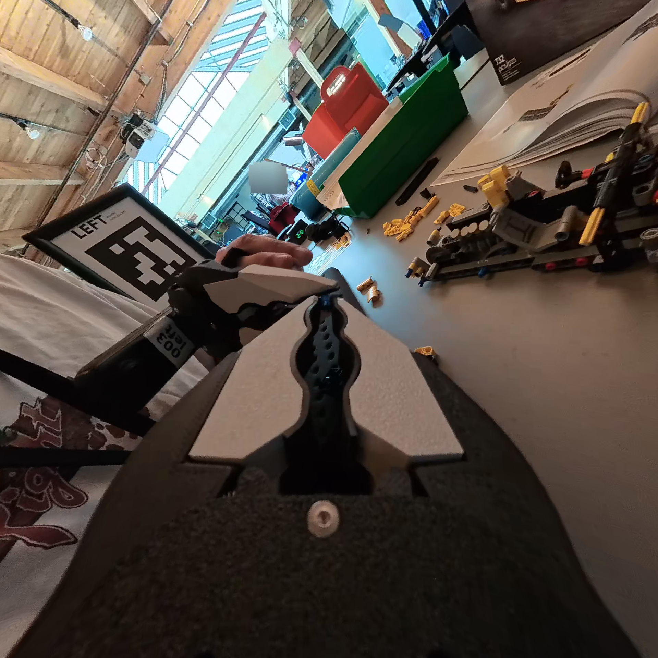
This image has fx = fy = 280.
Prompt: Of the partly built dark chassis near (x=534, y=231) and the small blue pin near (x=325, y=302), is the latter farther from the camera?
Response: nope

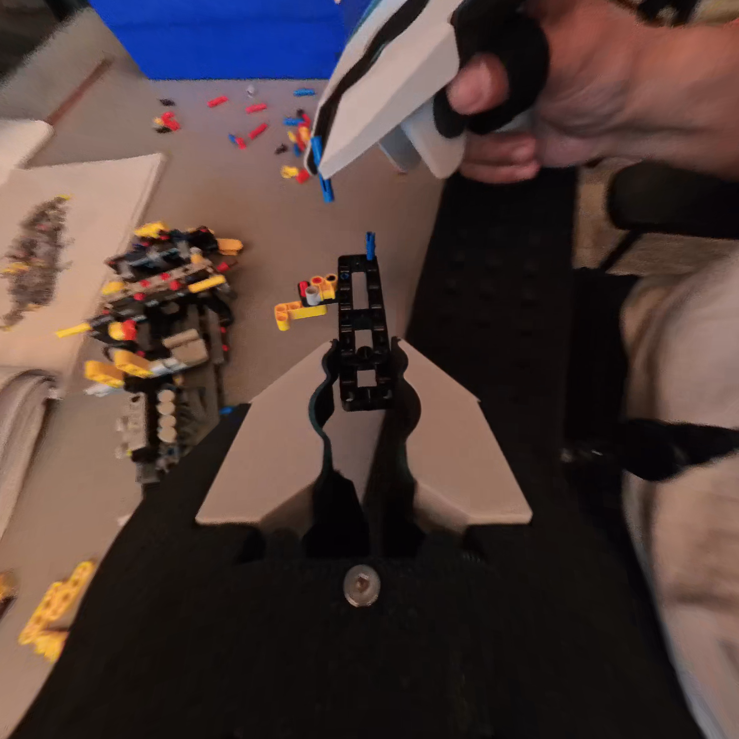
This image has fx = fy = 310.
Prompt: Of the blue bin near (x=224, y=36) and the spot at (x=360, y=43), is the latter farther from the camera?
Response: nope

